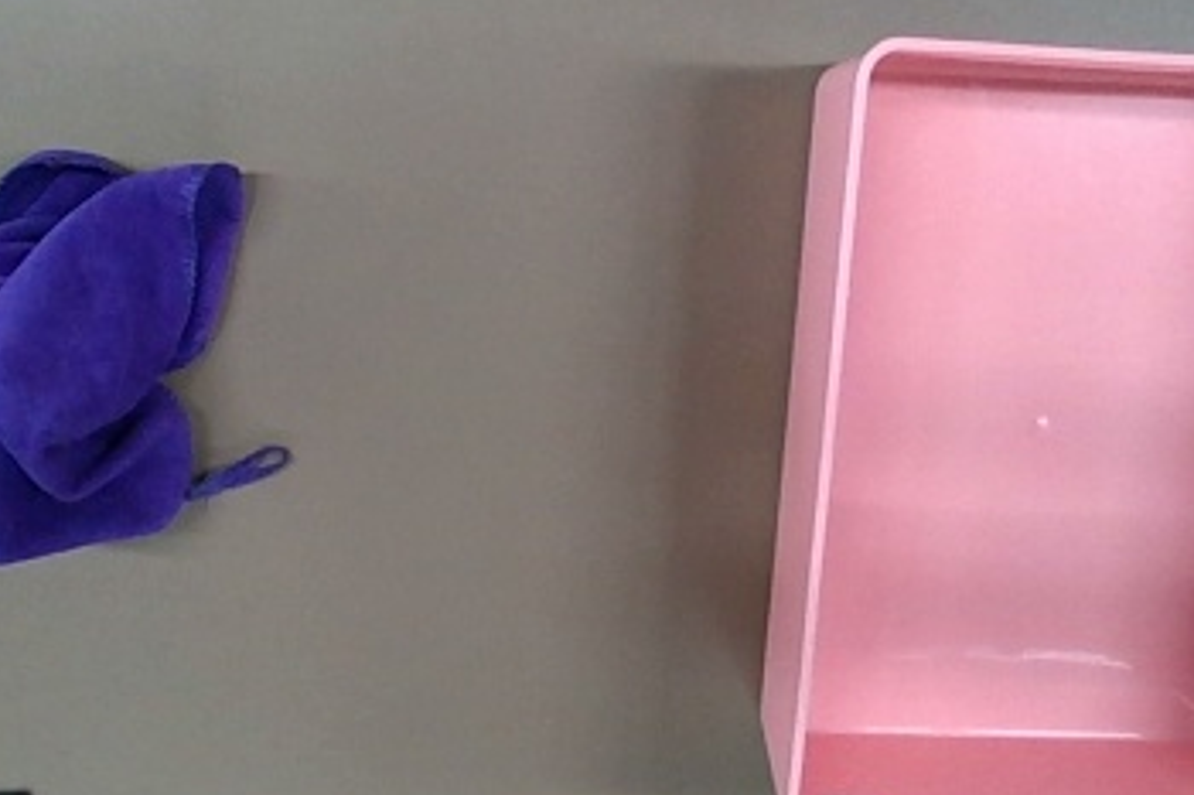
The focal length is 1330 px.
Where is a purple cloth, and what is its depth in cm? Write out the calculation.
Position in the image: (83, 353)
Edge pixels: (69, 152), (126, 540)
Span in pixels = √((126 − 69)² + (540 − 152)²) = 392 px
True span ≈ 16.2 cm
Distance from the camera = focal length × true span ÷ span in pixels = 1330 × 16.2 ÷ 392 = 55.0 cm
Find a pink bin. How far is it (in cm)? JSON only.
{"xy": [793, 547], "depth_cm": 53.2}
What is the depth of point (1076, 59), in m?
0.441
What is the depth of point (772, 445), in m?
0.577
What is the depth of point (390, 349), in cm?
56.8
